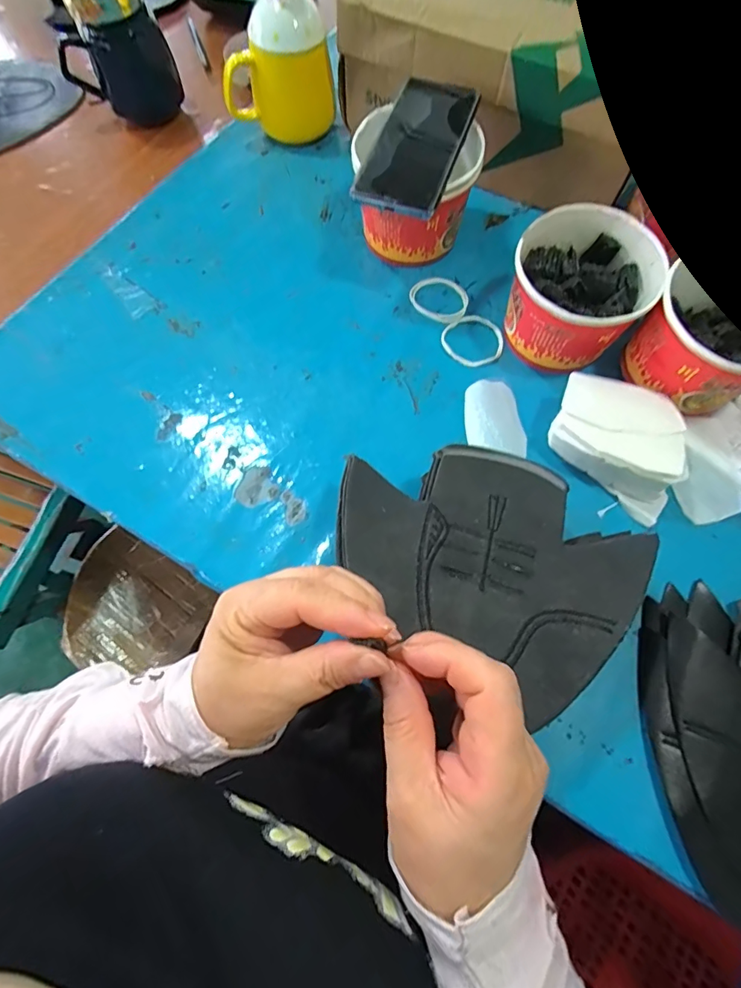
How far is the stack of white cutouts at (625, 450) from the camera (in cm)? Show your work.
Endpoints: (561, 400), (684, 479)
Real size ≈ 12.0 cm
Size in the image = √((684 - 561)² + (479 - 400)²) = 146 px
Focal length ≈ 460 px
Distance = focal length × real size / size in the image = 460 × 12.0 / 146 = 37.8 cm
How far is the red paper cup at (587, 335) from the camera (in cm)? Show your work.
Endpoints: (577, 203), (577, 370)
Real size ≈ 14.6 cm
Size in the image = 370 - 203 = 167 px
Distance = focal length × real size / size in the image = 460 × 14.6 / 167 = 40.2 cm
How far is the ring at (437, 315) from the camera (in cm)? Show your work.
Endpoints: (409, 299), (469, 299)
Real size ≈ 6.0 cm
Size in the image = 469 - 409 = 60 px
Distance = focal length × real size / size in the image = 460 × 6.0 / 60 = 46.0 cm
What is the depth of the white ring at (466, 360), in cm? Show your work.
Endpoints: (440, 341), (504, 341)
Real size ≈ 6.1 cm
Size in the image = 504 - 440 = 64 px
Distance = focal length × real size / size in the image = 460 × 6.1 / 64 = 43.8 cm
